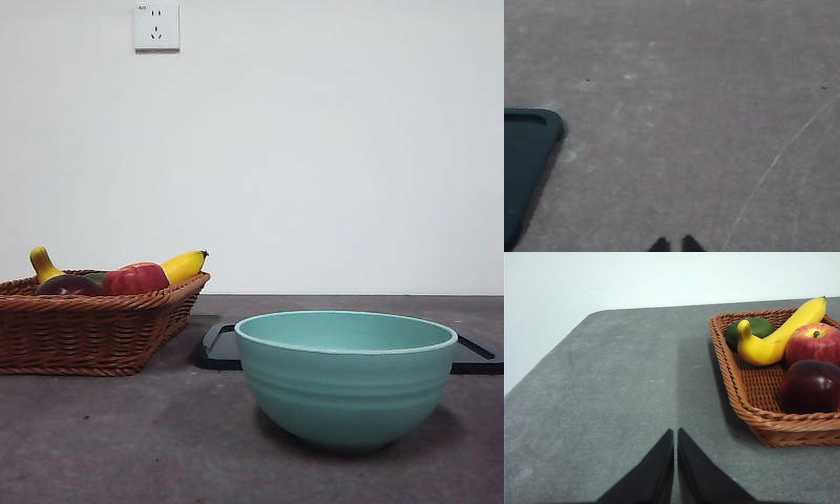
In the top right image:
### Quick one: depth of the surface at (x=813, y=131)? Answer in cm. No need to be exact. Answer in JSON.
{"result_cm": 39}

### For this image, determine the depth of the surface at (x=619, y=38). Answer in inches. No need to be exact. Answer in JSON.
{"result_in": 21}

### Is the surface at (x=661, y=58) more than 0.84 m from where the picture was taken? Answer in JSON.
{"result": false}

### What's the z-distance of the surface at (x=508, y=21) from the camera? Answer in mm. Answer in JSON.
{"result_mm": 575}

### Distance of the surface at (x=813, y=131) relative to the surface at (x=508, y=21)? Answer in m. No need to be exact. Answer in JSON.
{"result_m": 0.38}

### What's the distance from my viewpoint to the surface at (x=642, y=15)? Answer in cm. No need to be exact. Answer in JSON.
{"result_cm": 60}

